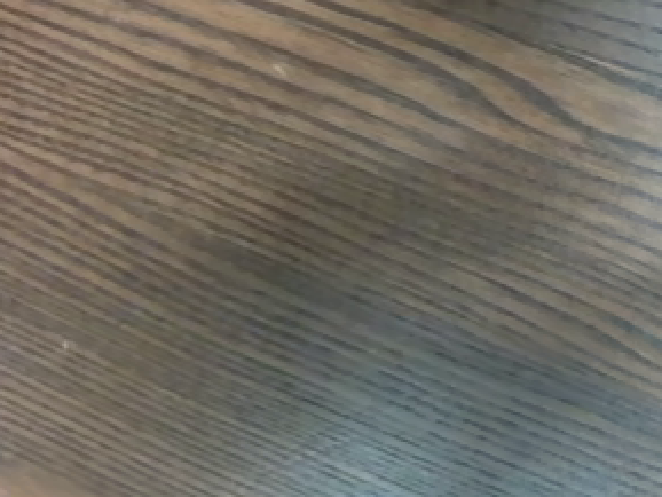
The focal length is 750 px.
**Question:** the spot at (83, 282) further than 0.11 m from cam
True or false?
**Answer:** True

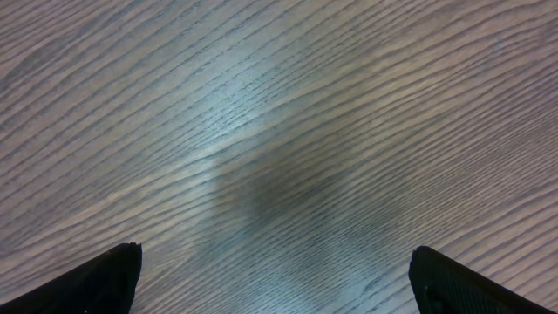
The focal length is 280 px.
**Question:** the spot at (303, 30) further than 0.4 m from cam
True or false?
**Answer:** False

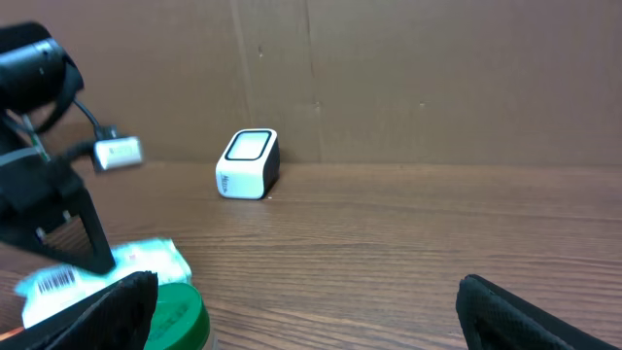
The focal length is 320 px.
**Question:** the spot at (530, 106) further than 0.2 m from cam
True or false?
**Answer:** True

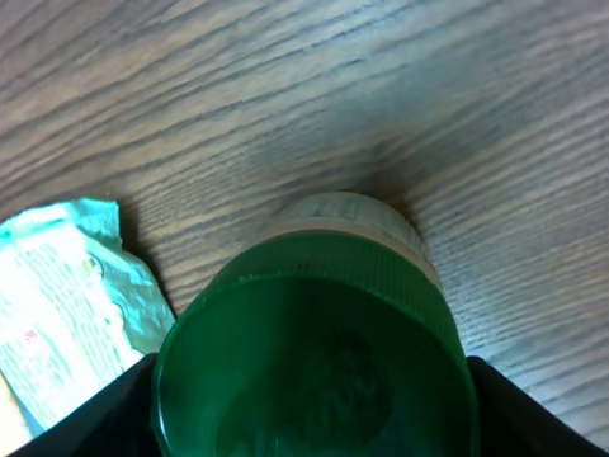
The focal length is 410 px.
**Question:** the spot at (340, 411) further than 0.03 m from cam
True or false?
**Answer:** True

